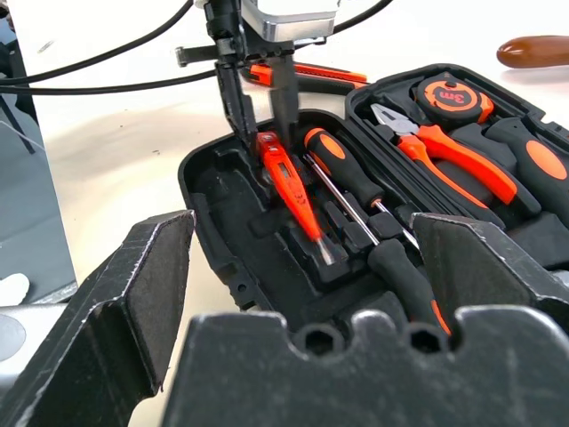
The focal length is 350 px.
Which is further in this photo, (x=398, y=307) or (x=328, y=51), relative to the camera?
(x=328, y=51)

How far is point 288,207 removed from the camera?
0.835ft

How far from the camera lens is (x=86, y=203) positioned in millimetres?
278

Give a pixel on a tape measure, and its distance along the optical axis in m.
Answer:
(445, 94), 0.311 m

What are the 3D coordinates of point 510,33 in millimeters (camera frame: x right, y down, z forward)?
(279, -217, 432)

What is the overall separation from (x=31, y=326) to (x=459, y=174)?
0.43 m

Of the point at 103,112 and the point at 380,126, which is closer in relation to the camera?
the point at 380,126

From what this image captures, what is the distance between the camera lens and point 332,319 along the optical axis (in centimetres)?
20.3

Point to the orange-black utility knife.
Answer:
(311, 74)

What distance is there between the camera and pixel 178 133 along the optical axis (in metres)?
0.33

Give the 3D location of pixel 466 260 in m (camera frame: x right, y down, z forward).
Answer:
(0.040, 0.011, 0.076)

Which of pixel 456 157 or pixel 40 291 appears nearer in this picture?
pixel 456 157

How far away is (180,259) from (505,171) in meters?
0.25

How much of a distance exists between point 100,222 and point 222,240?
108 mm

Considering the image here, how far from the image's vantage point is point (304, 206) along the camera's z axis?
0.23 meters

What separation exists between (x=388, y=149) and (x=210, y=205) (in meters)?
0.14

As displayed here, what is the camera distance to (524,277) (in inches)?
2.42

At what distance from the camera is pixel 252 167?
26.6cm

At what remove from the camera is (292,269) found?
8.90 inches
